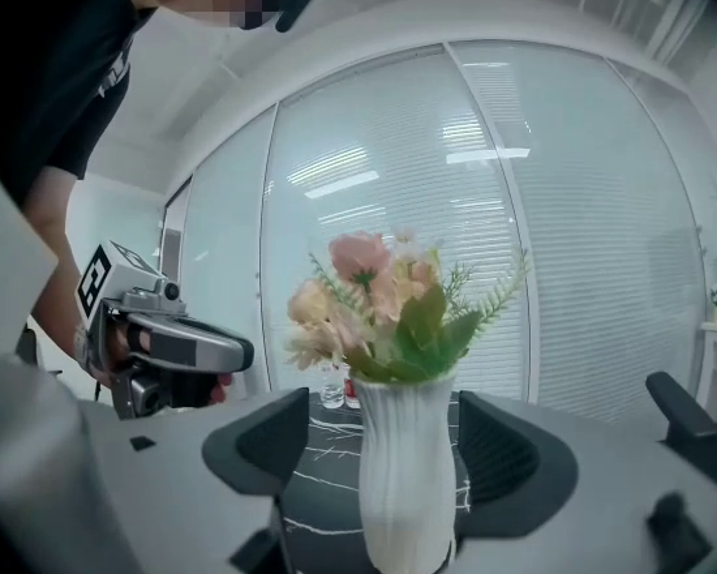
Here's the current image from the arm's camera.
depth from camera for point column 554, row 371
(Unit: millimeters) 430 millimeters
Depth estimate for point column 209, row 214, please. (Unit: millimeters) 1190 millimeters
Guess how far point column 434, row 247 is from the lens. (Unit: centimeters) 62.3 centimeters
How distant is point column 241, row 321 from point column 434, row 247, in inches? 38.2 inches
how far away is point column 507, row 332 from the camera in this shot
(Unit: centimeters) 51.9 centimeters
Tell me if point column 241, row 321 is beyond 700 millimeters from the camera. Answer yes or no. yes
